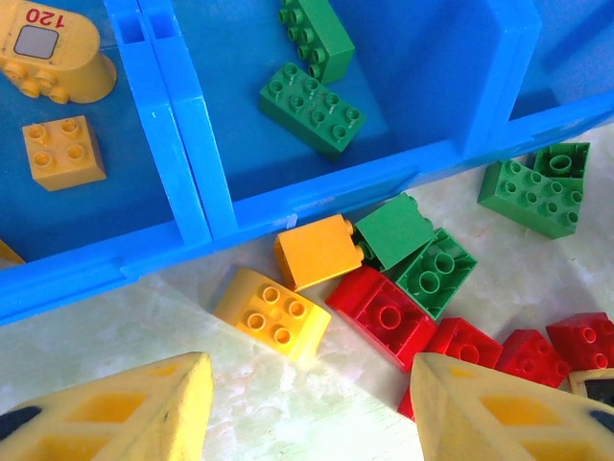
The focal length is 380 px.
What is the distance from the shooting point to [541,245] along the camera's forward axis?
26.9cm

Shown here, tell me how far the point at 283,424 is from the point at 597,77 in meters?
0.320

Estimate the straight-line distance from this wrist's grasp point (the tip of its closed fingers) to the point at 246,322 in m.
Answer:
0.112

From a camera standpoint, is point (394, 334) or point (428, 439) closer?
point (428, 439)

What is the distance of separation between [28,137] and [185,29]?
0.124m

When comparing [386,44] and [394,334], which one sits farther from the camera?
[386,44]

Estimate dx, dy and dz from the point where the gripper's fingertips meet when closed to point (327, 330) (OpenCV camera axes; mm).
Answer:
(11, 31, 131)

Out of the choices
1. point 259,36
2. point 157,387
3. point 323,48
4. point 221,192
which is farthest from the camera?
point 259,36

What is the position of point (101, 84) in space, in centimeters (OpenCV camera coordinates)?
(-12.4, -8.7, 22.5)

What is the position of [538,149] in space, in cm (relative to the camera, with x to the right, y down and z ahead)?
(16.1, -5.6, 26.0)

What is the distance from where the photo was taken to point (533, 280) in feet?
0.855

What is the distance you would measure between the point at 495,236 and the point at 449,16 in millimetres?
149

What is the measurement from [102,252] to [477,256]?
0.744 ft

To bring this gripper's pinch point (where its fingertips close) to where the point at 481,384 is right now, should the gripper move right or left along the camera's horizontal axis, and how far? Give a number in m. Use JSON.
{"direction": "right", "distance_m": 0.033}

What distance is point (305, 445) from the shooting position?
0.208 meters

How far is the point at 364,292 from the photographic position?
0.215 metres

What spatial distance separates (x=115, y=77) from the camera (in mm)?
235

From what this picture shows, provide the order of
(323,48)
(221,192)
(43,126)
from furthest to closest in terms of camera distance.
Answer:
(323,48) > (43,126) > (221,192)

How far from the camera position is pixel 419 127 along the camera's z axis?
9.24 inches

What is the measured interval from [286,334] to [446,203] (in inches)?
5.75

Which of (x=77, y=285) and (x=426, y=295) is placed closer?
(x=77, y=285)

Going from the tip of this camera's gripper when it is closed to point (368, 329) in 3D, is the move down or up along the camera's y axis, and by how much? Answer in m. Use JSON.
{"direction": "down", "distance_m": 0.025}

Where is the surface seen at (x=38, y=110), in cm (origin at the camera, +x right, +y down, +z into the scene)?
(-16.2, -7.2, 22.5)

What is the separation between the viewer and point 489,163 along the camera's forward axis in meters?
0.273

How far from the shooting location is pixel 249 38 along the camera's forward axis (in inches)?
10.40

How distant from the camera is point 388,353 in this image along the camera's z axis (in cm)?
21.0

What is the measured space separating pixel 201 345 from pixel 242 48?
19.8 centimetres
